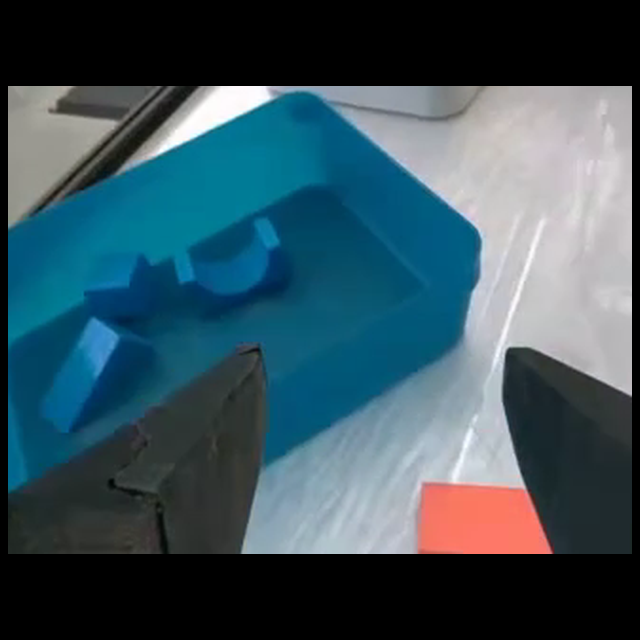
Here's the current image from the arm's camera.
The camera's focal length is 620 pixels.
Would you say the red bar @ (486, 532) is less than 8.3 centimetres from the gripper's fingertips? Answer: No
